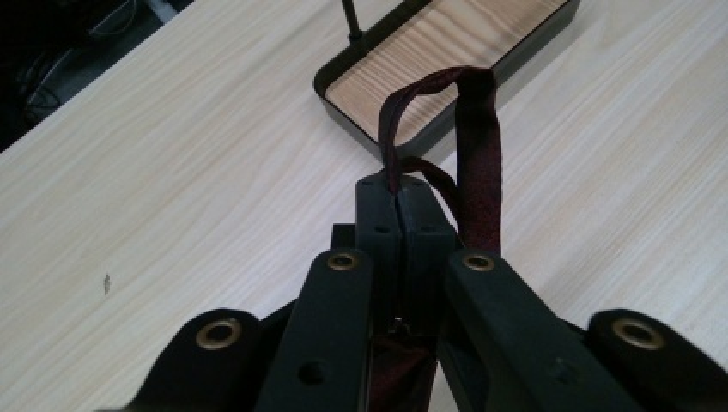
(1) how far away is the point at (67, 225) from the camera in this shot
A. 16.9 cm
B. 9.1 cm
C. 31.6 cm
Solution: C
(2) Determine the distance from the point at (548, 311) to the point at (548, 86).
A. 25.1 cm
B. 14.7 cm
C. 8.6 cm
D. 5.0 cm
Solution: A
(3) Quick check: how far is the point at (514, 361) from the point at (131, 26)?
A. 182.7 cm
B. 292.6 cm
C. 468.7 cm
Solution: A
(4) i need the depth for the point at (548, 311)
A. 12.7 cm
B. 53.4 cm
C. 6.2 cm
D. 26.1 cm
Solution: C
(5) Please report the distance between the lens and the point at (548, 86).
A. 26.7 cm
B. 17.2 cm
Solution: A
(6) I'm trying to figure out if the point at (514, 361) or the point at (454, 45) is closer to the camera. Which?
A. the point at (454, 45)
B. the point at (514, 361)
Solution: B
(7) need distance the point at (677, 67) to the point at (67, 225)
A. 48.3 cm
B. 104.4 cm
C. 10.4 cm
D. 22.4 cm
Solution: A
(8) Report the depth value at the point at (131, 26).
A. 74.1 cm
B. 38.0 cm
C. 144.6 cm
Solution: C
